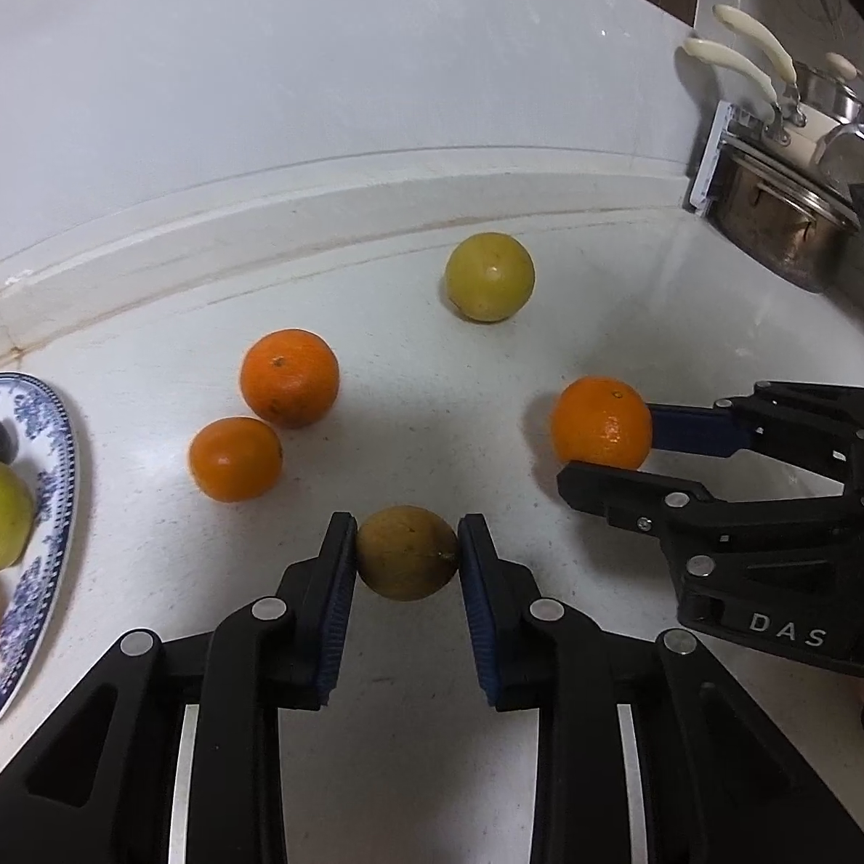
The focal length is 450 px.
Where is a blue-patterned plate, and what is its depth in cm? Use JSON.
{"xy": [49, 501], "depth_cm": 13.8}
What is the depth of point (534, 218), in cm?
35.8
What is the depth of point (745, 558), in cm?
7.8
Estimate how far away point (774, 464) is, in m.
0.186
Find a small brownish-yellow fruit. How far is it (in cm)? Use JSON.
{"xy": [407, 559], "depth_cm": 10.3}
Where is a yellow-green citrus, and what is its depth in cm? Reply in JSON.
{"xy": [489, 276], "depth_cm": 21.7}
